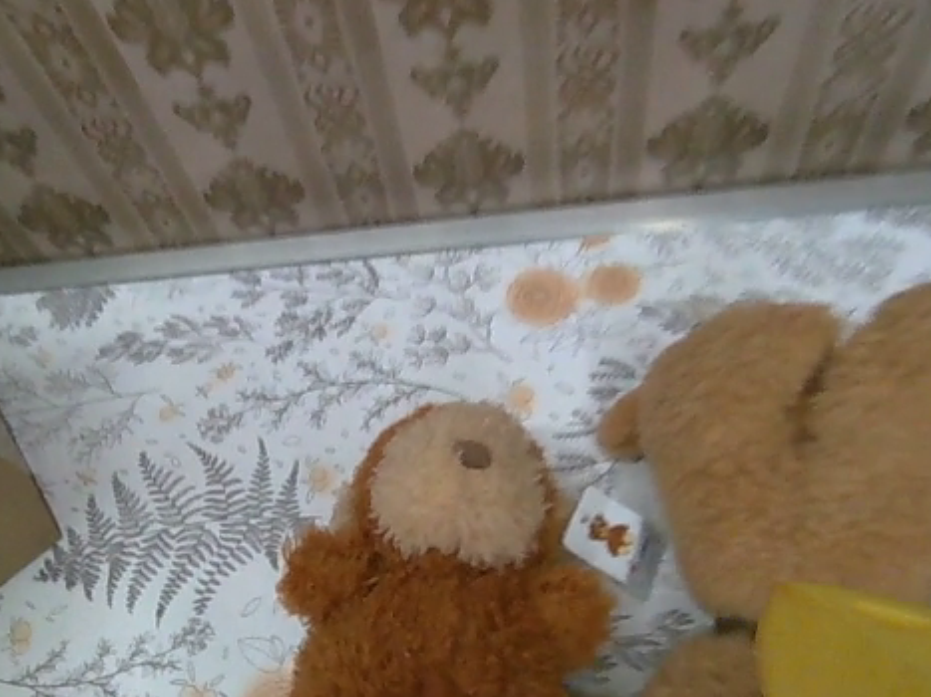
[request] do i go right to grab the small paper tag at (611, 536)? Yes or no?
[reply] Yes
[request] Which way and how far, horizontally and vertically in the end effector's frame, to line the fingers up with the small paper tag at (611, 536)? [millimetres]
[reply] 115 mm right / 165 mm down
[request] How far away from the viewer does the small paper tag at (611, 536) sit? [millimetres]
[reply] 356 mm
